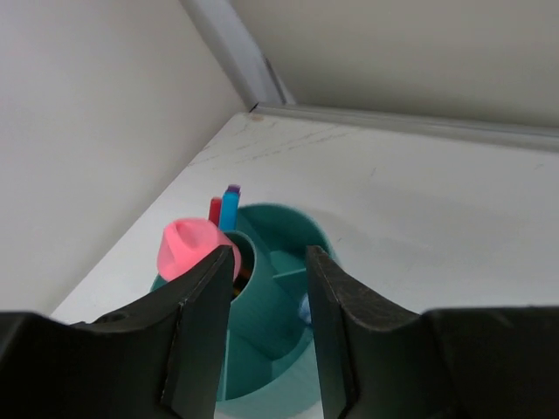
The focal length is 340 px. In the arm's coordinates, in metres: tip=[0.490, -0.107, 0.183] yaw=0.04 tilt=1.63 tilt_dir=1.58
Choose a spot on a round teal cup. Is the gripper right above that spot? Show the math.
Round teal cup: at (249, 393)
Spot straight below the gripper: (350, 370)
Error right in the image ~ -0.045 m
Error up in the image ~ -0.031 m
Image right, in the arm's axes = (cos(yaw), sin(yaw)) = (cos(0.04), sin(0.04)) = (0.999, 0.040)
Image up, in the arm's axes = (-sin(yaw), cos(yaw)) = (-0.040, 0.999)
Move = error right * image right + error up * image up = -0.045 * (0.999, 0.040) + (-0.031) * (-0.040, 0.999) = (-0.044, -0.033) m
Goal = tip + move = (0.490, -0.107) + (-0.044, -0.033) = (0.446, -0.140) m
Distance to move = sqrt((-0.044)**2 + (-0.033)**2) = 0.055 m
Lined up (within 0.02 m)? 0.055 >= 0.02, so no
